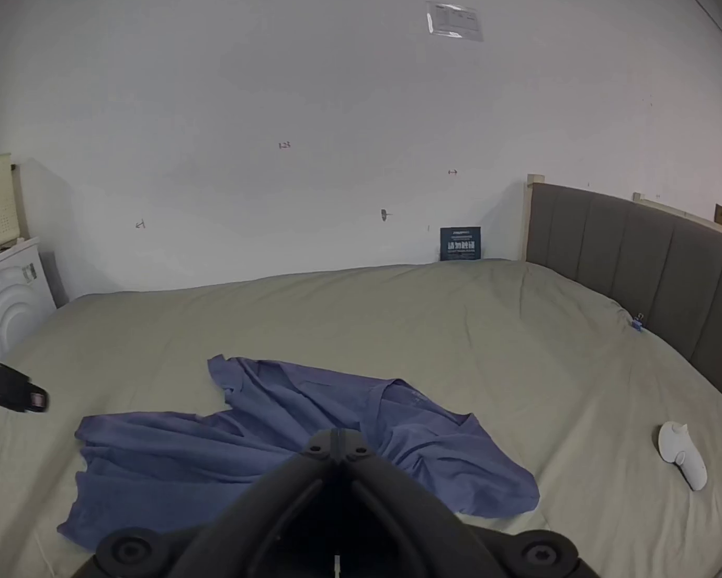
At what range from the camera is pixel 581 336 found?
0.536 metres

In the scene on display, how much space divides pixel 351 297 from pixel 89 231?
4.019 feet

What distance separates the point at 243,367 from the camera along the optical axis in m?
0.501

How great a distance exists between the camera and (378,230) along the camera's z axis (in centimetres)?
109.6

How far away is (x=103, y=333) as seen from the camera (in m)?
0.668

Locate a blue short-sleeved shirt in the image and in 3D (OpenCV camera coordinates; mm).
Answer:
(274, 443), at (-113, 204, 347)

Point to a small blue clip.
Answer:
(639,323)

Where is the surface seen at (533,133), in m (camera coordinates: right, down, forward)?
(0.719, -0.644, 0.996)

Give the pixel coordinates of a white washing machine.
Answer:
(2, 301)

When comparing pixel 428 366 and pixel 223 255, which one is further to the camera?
pixel 223 255

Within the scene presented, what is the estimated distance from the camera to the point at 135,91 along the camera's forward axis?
774mm

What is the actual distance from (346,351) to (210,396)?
0.273 m

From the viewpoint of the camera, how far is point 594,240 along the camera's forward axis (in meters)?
0.697

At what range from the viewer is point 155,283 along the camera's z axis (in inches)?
42.02

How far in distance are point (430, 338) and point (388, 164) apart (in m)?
0.685

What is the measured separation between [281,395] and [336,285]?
0.512 m

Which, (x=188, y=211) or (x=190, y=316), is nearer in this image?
(x=190, y=316)

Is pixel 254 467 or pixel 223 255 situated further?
pixel 223 255

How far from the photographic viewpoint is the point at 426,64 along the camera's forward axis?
0.882 m

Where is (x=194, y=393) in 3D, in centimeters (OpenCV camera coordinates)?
(-30.0, 18.8, 46.0)

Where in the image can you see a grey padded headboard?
[681, 291]
